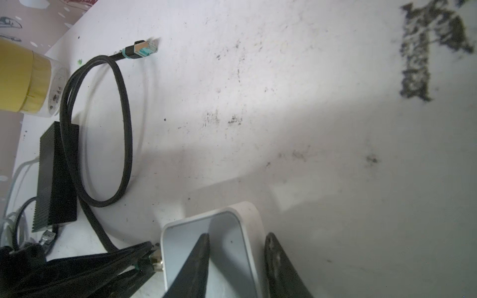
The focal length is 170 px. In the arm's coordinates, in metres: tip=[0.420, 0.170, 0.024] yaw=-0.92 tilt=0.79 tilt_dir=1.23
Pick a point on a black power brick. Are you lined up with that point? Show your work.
Black power brick: pixel (55, 208)
Spot straight below the gripper: (236, 242)
Error right in the image: about -0.270 m
Error up in the image: about -0.002 m
Image right, in the arm's axes = (cos(yaw), sin(yaw)) = (cos(-0.92), sin(-0.92)) = (0.606, -0.796)
Image up, in the arm's axes = (-sin(yaw), cos(yaw)) = (0.796, 0.606)
Move = error right * image right + error up * image up = -0.270 * (0.606, -0.796) + (-0.002) * (0.796, 0.606) = (-0.165, 0.214) m
Goal = tip + move = (0.420, 0.170) + (-0.165, 0.214) = (0.255, 0.384) m
Distance to move = sqrt((-0.165)^2 + 0.214^2) = 0.270 m
Lined up (within 0.02 m)? 0.270 >= 0.02, so no
